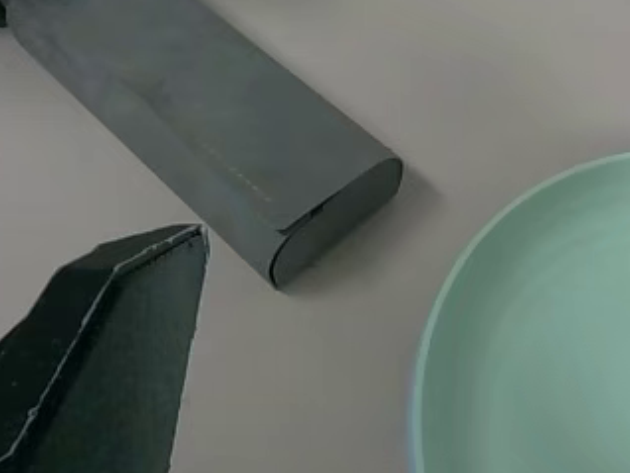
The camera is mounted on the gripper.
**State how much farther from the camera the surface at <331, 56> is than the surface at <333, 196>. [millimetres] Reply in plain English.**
The surface at <331, 56> is farther from the camera than the surface at <333, 196> by 59 mm.

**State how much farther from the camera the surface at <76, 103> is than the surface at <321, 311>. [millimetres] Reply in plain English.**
The surface at <76, 103> is farther from the camera than the surface at <321, 311> by 48 mm.

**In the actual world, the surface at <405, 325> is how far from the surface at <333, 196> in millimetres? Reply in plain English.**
In the real scene, the surface at <405, 325> and the surface at <333, 196> are separated by 46 mm, point to point.

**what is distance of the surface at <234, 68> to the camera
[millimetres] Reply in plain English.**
The surface at <234, 68> is at a depth of 280 mm.

